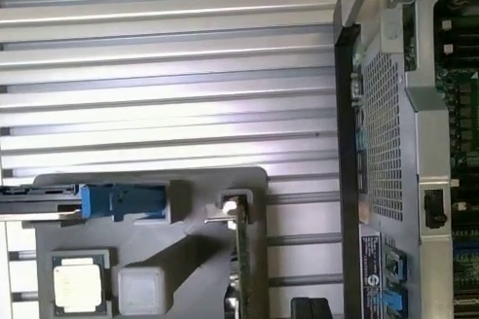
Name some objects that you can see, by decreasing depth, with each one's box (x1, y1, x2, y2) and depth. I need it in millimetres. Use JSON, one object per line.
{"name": "CPU processor chip", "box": [54, 258, 102, 313], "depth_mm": 343}
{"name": "white plastic cube", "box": [118, 266, 173, 316], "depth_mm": 219}

